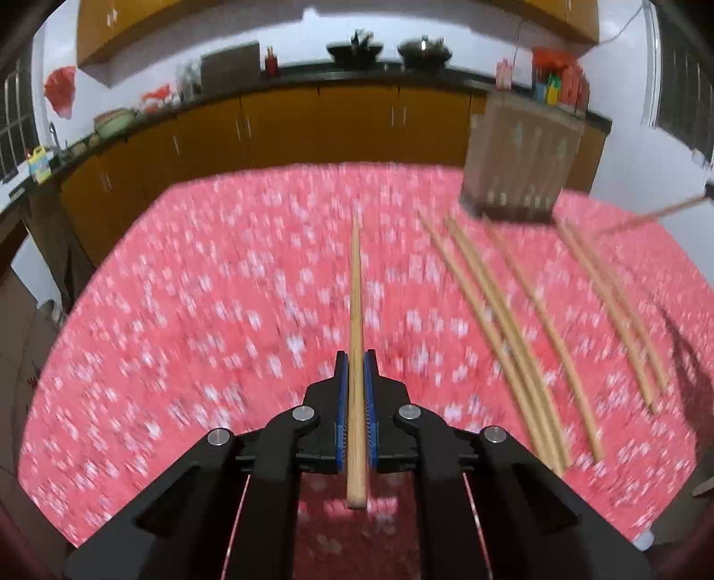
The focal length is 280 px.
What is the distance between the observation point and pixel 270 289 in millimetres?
212

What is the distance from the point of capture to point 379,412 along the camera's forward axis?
0.07m

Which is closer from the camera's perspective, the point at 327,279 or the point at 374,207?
the point at 327,279

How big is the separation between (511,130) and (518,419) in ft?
0.84

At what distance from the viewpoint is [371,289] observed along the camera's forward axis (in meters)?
0.21

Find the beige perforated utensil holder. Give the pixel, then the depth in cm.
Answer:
[520,170], 24.4 cm

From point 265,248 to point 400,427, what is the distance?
8.66 inches

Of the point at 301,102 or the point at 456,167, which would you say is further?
the point at 456,167

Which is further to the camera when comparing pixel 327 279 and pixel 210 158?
pixel 210 158

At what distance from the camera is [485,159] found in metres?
0.24

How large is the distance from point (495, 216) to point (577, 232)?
0.15 meters

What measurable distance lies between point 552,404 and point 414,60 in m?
1.68

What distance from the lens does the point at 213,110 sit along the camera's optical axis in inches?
40.16

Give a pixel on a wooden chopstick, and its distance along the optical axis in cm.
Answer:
(356, 286), 16.6 cm

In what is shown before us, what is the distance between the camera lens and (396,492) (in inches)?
4.40

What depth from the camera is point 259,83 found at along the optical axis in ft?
3.32

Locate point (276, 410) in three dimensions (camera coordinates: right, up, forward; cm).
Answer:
(-4.6, -7.0, 14.4)

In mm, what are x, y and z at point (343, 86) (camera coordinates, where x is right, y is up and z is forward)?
(-58, 949, 1030)

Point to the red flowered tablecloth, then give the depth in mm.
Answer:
(201,312), 194 mm

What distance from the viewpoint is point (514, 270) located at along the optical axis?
0.23m
